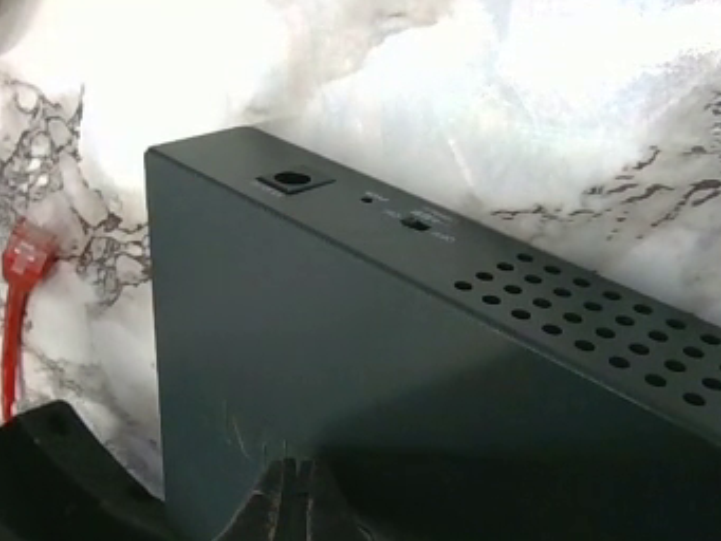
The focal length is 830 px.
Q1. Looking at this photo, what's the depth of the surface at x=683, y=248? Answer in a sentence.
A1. The surface at x=683, y=248 lies at roughly 0.116 meters from the camera.

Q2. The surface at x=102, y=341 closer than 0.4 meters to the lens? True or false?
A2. true

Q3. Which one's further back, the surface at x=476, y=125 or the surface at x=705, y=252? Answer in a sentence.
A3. Looking at the surface at x=476, y=125 and the surface at x=705, y=252, the one further back is the surface at x=476, y=125.

